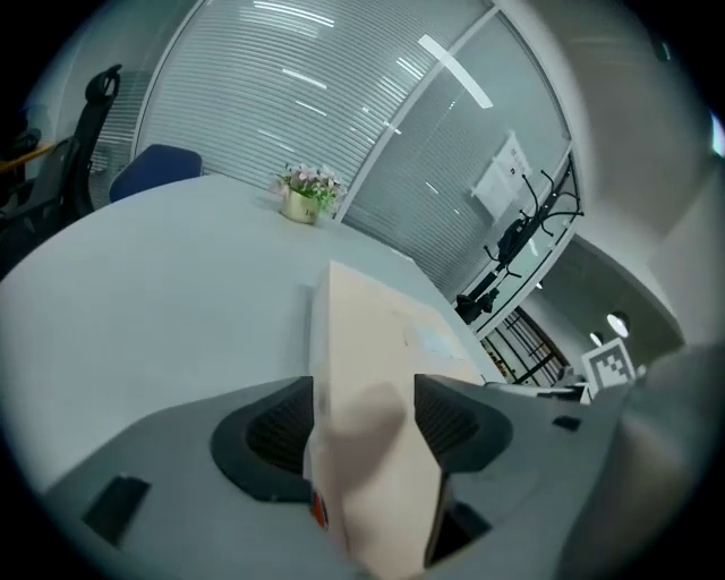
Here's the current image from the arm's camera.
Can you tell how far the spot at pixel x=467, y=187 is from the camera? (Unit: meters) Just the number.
0.725
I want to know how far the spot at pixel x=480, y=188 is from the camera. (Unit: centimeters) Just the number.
72.8
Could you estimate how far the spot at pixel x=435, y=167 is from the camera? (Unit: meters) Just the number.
0.648
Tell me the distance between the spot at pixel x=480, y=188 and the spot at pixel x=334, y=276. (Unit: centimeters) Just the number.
99.3
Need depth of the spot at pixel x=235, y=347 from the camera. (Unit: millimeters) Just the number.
139
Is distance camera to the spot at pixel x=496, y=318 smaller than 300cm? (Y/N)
Y
